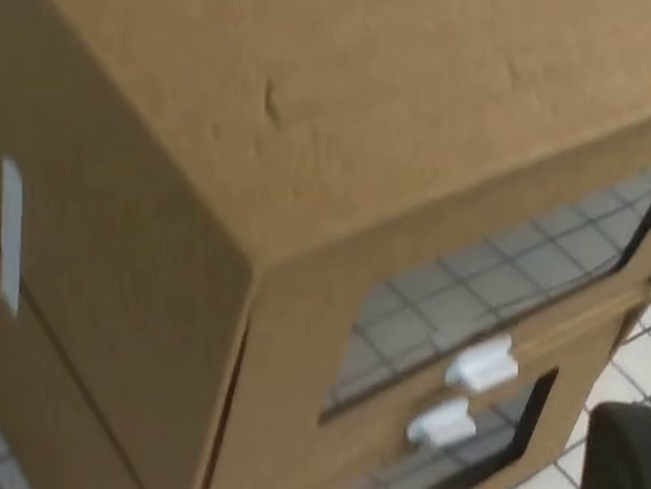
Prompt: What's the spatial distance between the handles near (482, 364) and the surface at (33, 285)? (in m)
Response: About 0.182 m.

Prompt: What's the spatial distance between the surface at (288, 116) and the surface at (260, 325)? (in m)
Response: About 0.064 m.

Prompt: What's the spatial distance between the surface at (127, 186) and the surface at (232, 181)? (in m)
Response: About 0.043 m.

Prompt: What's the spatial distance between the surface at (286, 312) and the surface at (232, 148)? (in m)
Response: About 0.048 m.

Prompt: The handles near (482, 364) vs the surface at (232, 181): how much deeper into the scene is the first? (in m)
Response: About 0.129 m.

